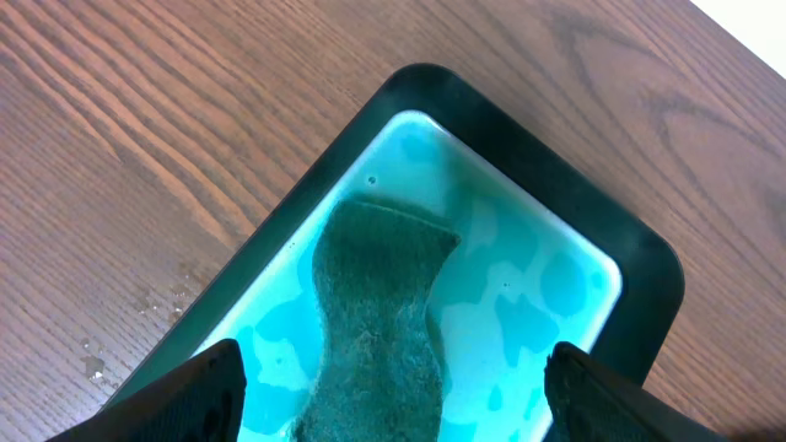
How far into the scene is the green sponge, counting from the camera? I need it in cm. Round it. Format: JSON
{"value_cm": 19}
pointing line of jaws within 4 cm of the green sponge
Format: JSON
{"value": true}
